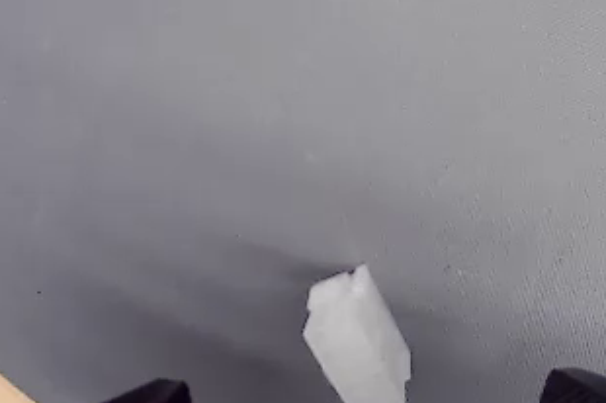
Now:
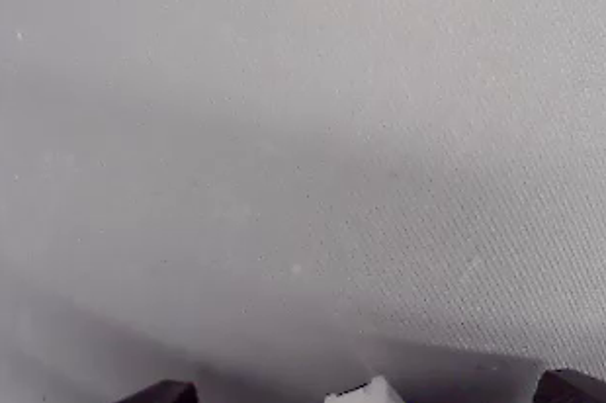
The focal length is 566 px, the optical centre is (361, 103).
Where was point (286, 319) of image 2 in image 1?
[294, 202]
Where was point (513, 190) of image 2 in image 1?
[487, 113]
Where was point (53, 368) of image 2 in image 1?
[60, 254]
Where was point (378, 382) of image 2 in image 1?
[362, 270]
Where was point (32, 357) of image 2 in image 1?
[39, 244]
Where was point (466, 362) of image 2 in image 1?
[437, 260]
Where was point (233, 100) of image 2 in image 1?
[281, 17]
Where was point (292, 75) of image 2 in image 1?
[330, 3]
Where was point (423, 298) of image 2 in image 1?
[408, 193]
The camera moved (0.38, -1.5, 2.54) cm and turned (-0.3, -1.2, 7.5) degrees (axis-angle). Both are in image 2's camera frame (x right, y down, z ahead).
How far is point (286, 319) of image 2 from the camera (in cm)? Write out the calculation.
Match in image 1: (294, 202)
Lens distortion: too large to triangulate
Depth by eye: about 8.4 cm
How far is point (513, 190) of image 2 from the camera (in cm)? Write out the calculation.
Match in image 1: (487, 113)
Lens distortion: too large to triangulate
Depth by eye: about 8.0 cm
